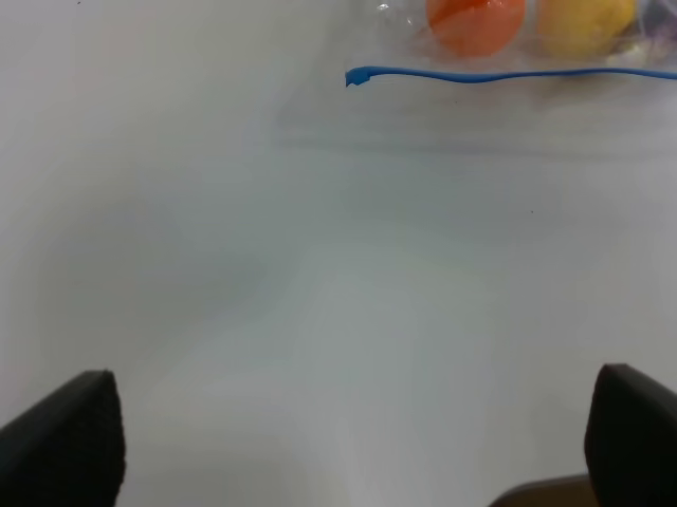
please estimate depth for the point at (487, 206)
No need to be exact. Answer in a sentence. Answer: The camera sees the point at (487, 206) at a depth of 42 centimetres.
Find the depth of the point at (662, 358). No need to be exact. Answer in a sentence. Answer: The camera sees the point at (662, 358) at a depth of 39 centimetres.
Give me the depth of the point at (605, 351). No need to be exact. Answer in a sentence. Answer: The depth of the point at (605, 351) is 39 centimetres.
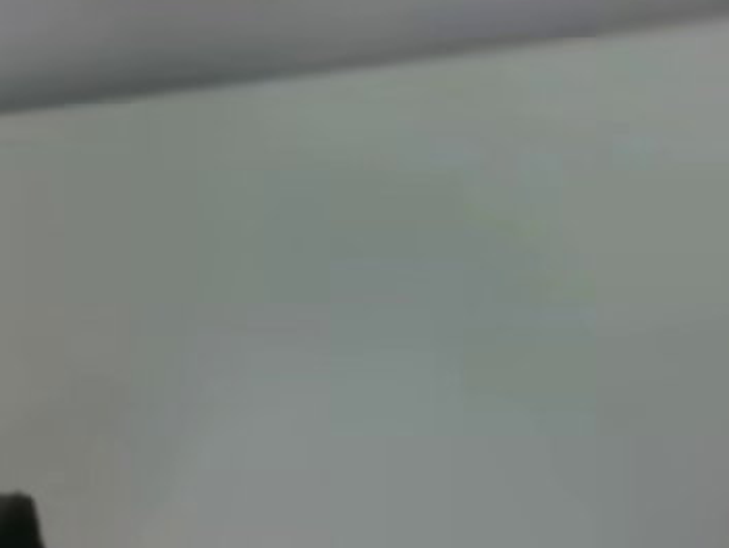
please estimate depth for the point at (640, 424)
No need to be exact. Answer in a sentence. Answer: The camera sees the point at (640, 424) at a depth of 33 centimetres.
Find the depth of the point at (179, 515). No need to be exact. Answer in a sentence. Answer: The camera sees the point at (179, 515) at a depth of 33 centimetres.
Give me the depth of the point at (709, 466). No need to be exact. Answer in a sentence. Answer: The depth of the point at (709, 466) is 32 centimetres.
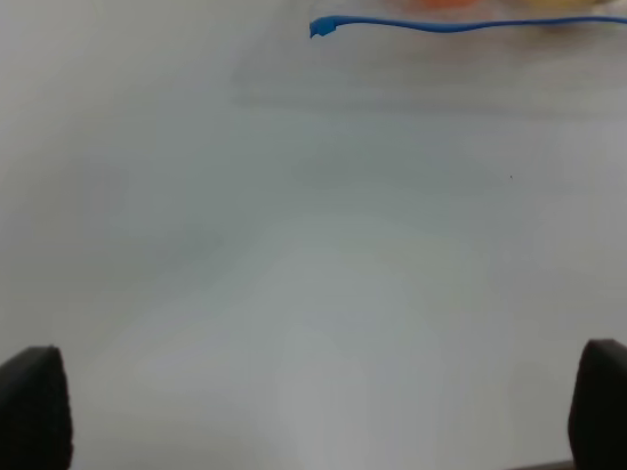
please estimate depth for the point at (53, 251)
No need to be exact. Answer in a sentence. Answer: The camera sees the point at (53, 251) at a depth of 40 centimetres.
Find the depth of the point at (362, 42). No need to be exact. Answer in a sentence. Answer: The camera sees the point at (362, 42) at a depth of 45 centimetres.
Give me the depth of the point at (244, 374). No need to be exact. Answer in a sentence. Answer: The depth of the point at (244, 374) is 38 centimetres.
